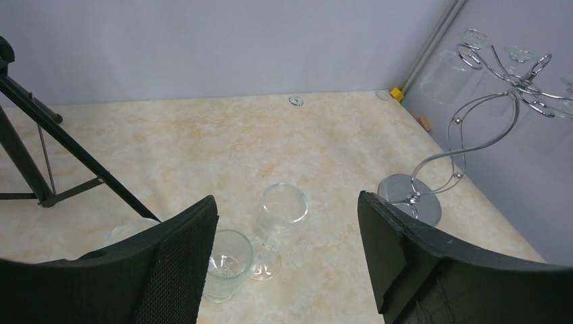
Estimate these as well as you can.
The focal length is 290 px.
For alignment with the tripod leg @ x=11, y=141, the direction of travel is left.
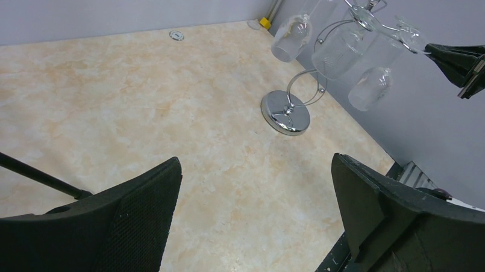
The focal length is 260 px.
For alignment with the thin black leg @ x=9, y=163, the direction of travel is left.
